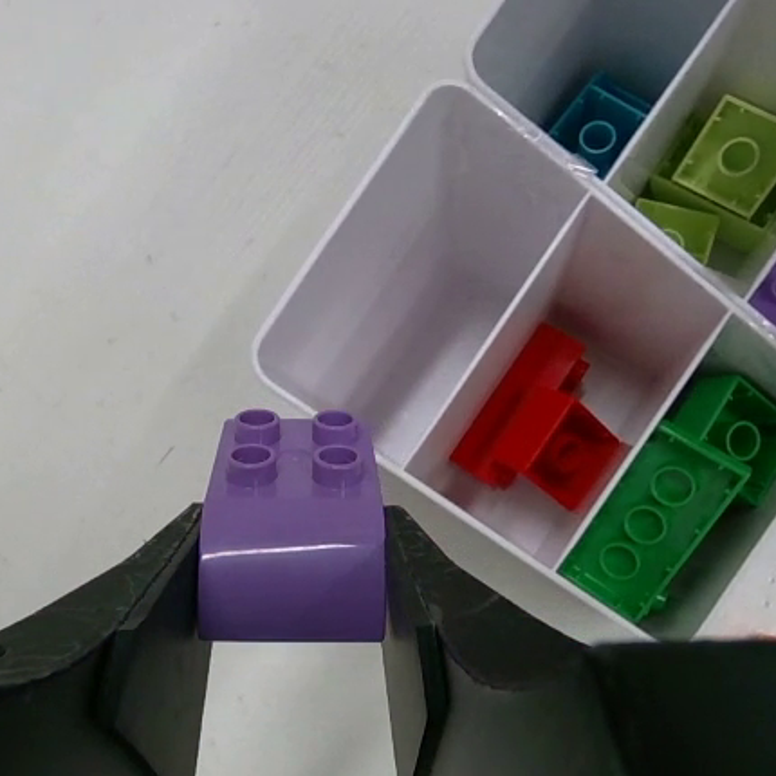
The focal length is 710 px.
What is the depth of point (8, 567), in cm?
34.0
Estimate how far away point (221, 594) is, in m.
0.119
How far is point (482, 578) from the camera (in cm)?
29.3
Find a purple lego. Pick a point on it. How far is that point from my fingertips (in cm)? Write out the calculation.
Where the fingertips would meet: at (294, 520), depth ≈ 14.9 cm
Purple lego: at (291, 569), depth ≈ 11.8 cm
Forward = object depth - fingertip depth = 11.8 - 14.9 = -3.1 cm
Right of the fingertips ≈ 0.1 cm
Down from the fingertips ≈ 0.5 cm
Total distance = √(forward² + right² + down²) = √((-3.1)² + 0.1² + 0.5²) = 3.1 cm
